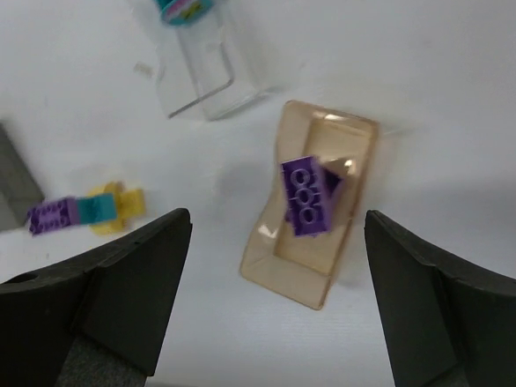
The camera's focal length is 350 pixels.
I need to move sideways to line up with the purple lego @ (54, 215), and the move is 24 cm to the left.
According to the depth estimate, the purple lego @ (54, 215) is 35 cm from the camera.
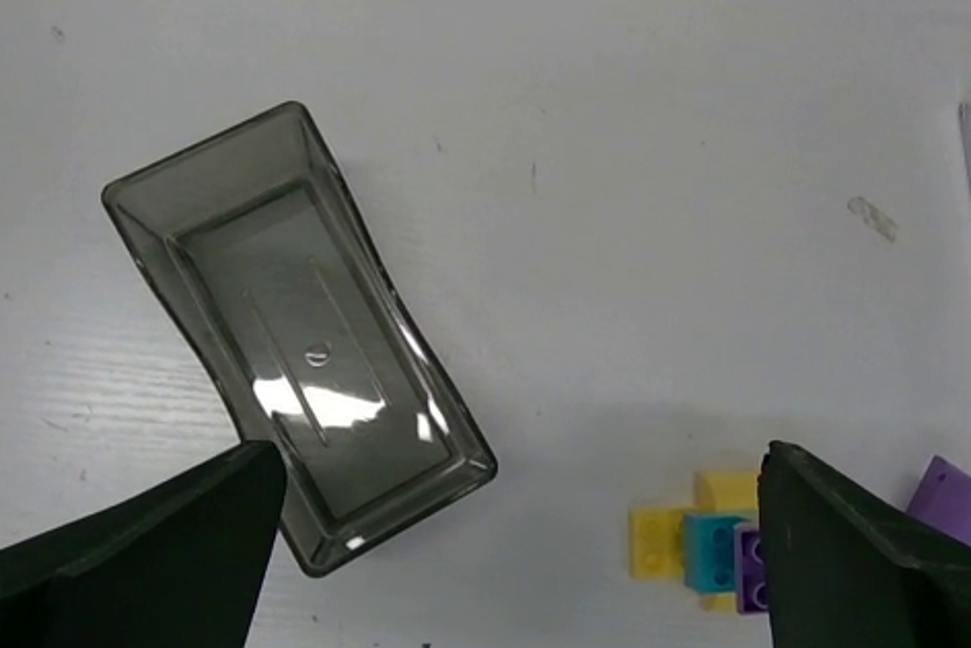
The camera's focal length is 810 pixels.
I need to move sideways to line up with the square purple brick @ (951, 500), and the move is 20 cm to the right.
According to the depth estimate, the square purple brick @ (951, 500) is 36 cm from the camera.
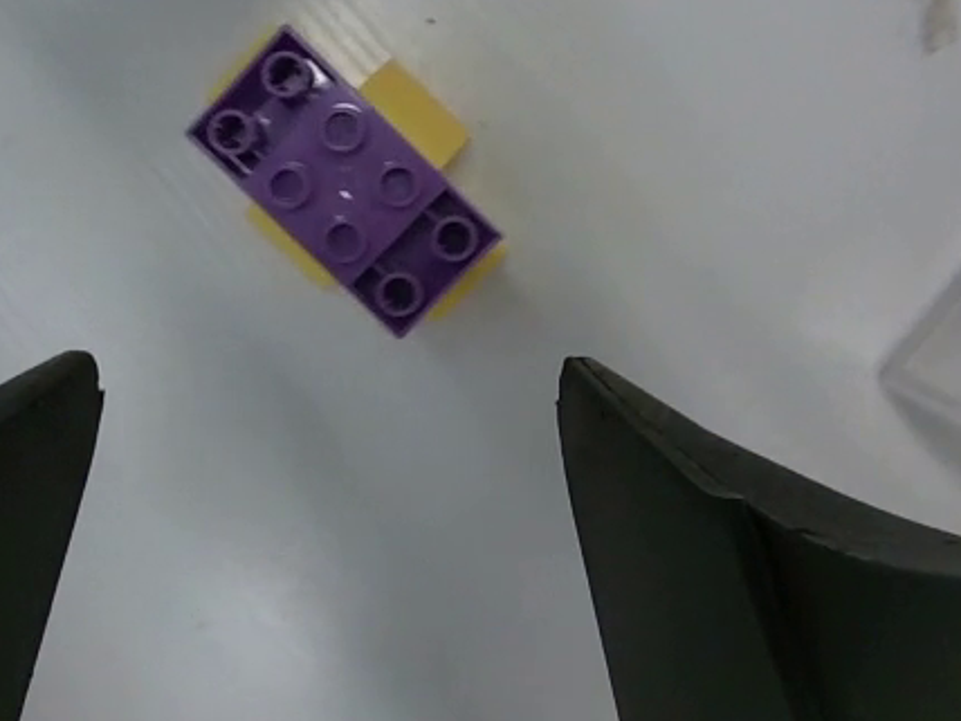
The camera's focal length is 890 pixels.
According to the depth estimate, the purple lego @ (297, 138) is 18 cm from the camera.
